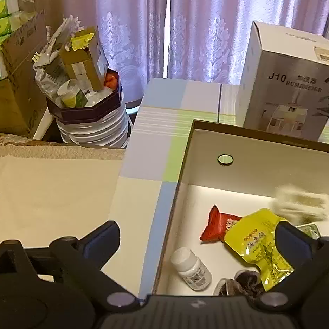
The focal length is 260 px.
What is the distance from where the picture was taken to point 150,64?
1403 millimetres

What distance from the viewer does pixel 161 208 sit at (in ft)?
1.128

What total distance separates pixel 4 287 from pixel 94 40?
0.916 meters

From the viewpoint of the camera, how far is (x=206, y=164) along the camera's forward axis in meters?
0.328

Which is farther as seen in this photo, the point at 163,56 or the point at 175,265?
the point at 163,56

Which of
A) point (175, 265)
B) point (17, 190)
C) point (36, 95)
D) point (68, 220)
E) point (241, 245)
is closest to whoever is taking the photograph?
point (175, 265)

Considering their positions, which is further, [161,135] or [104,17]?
[104,17]

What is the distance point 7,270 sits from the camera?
7.8cm

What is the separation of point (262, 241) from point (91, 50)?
0.795 metres

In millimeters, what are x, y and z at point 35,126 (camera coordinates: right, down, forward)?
(-508, -146, 930)

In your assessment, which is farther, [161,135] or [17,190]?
[17,190]

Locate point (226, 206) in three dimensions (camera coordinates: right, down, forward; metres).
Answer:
(0.083, 0.057, 0.342)

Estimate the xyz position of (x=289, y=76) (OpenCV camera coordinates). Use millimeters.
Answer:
(160, -117, 300)

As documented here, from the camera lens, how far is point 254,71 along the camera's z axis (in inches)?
12.52

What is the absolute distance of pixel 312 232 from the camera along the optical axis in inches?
10.92

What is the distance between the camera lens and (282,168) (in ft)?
0.990

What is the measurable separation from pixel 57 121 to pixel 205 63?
84.8 cm

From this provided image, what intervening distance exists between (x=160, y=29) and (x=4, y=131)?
2.927 feet

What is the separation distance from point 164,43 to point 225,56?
33.9cm

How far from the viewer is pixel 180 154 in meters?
0.410

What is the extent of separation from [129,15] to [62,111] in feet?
2.319

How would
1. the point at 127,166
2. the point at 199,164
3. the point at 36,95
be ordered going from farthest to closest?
the point at 36,95 → the point at 127,166 → the point at 199,164

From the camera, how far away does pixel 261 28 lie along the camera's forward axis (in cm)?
32.1
